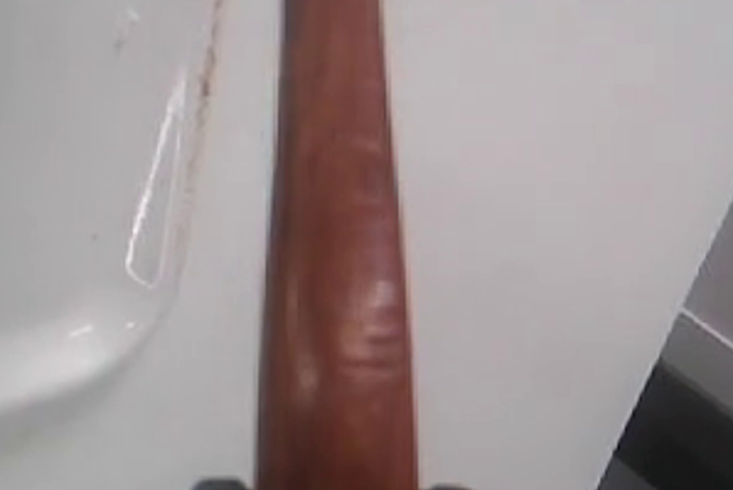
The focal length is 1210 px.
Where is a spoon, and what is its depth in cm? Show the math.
Position in the image: (335, 262)
Endpoints: (264, 312), (407, 310)
Size in pixels = sqrt((407 - 264)^2 + (312 - 310)^2) = 143 px
Physical size ≈ 1.3 cm
Distance = focal length * physical size / size in pixels = 1210 * 1.3 / 143 = 11.0 cm
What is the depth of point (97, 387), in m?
0.330
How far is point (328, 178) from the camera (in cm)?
10.9
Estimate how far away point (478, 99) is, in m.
0.376
